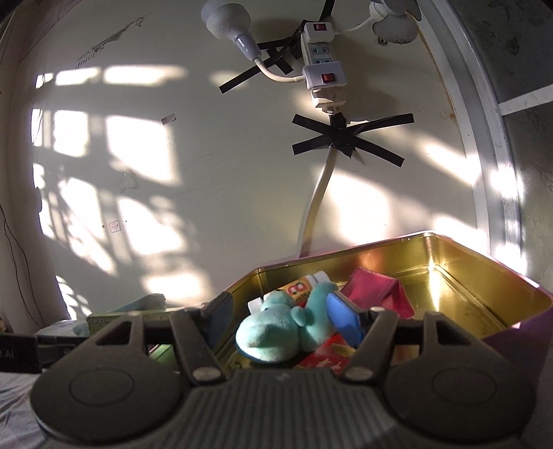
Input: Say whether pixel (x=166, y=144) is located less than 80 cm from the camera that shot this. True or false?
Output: True.
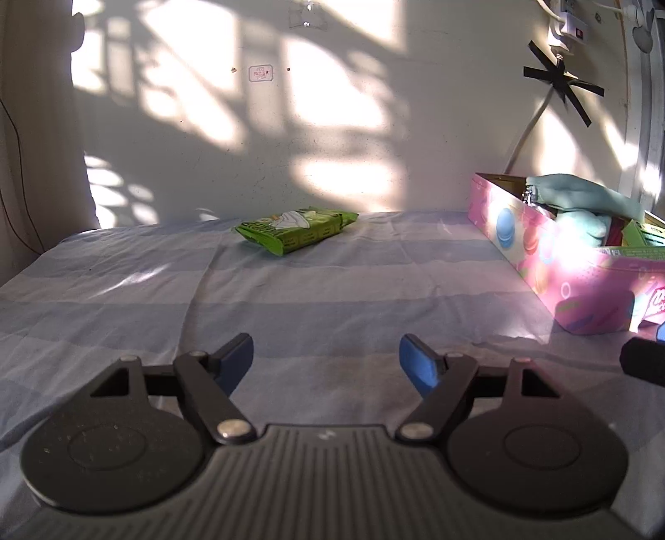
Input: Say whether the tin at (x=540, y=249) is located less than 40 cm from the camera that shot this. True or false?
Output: True.
